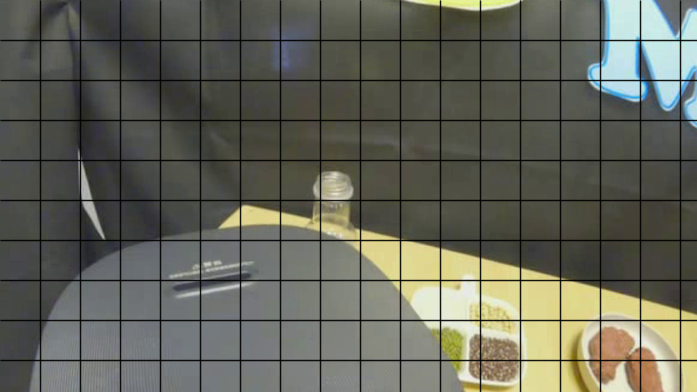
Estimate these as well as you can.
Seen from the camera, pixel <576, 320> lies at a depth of 526 mm.
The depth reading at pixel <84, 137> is 677 mm.
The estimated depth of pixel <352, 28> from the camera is 579 mm.
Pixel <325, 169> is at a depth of 691 mm.
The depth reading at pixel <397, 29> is 568 mm.
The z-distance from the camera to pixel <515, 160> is 613 mm.
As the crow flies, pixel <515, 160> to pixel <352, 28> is 358 mm.
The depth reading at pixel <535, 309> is 545 mm.
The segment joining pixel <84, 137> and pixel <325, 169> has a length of 523 mm.
